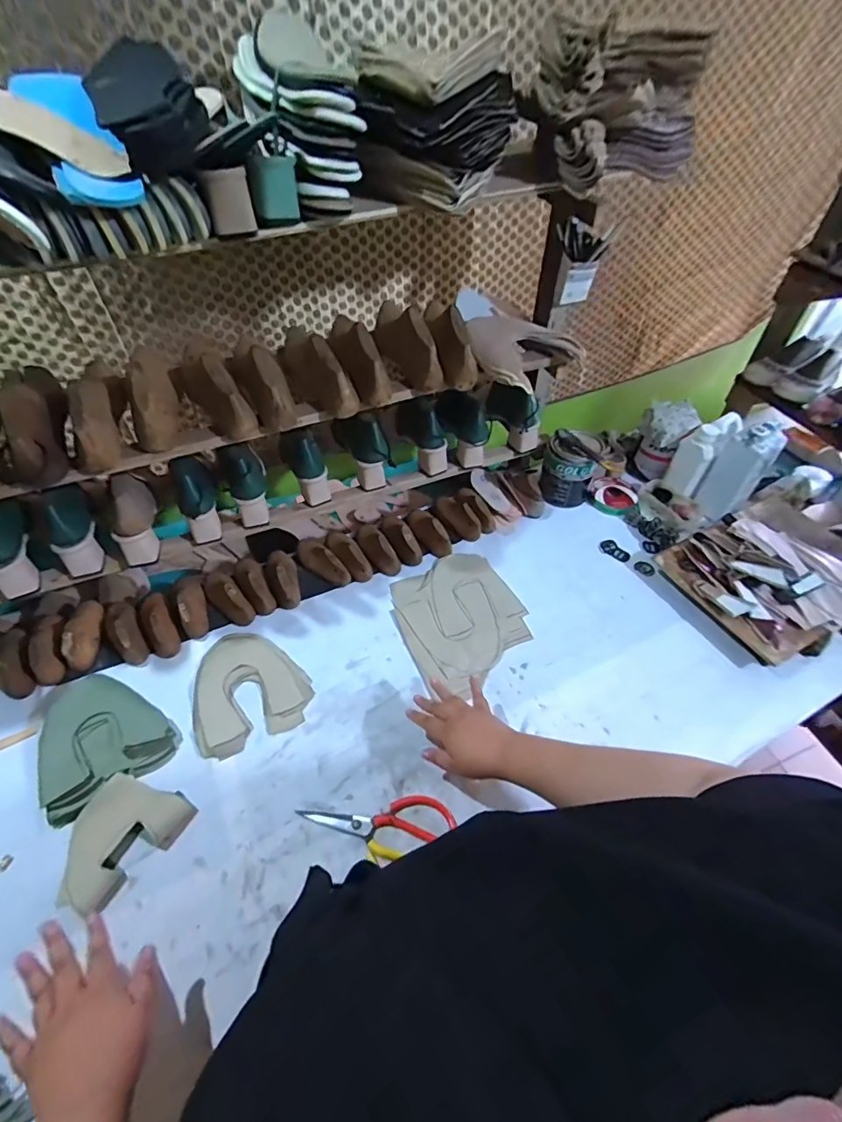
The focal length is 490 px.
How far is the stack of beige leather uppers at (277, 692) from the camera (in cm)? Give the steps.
Edges: (234, 633), (234, 755)
True span ~ 19.4 cm
Span in pixels = 755 - 633 = 122 px
Depth = focal length * true span / span in pixels = 490 * 19.4 / 122 = 77.9 cm
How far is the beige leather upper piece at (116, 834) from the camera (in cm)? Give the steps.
Edges: (60, 906), (174, 792)
True span ~ 20.9 cm
Span in pixels = sqrt((174 - 60)**2 + (906 - 792)**2) = 161 px
Depth = focal length * true span / span in pixels = 490 * 20.9 / 161 = 63.6 cm
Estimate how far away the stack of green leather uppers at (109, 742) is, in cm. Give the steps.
Edges: (40, 807), (174, 724)
True span ~ 23.3 cm
Span in pixels = sqrt((174 - 40)**2 + (807 - 724)**2) = 158 px
Depth = focal length * true span / span in pixels = 490 * 23.3 / 158 = 72.3 cm
